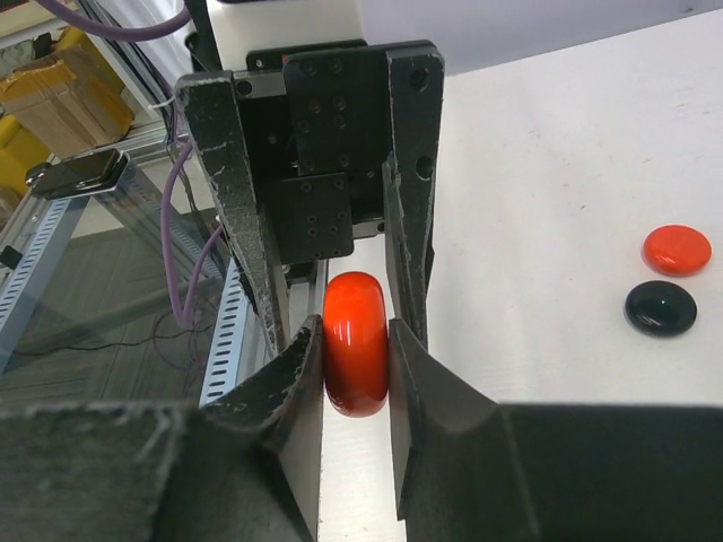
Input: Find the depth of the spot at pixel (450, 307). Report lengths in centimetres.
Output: Around 42.1 cm.
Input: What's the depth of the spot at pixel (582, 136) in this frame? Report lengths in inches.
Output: Roughly 19.7 in from the viewpoint.
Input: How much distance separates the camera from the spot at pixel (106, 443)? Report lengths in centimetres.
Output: I'd say 3.2 cm.
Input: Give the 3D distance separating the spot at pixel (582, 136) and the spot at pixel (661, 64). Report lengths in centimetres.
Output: About 15.3 cm.
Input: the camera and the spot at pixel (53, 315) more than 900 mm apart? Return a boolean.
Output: False
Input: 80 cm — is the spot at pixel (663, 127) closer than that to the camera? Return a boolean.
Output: True
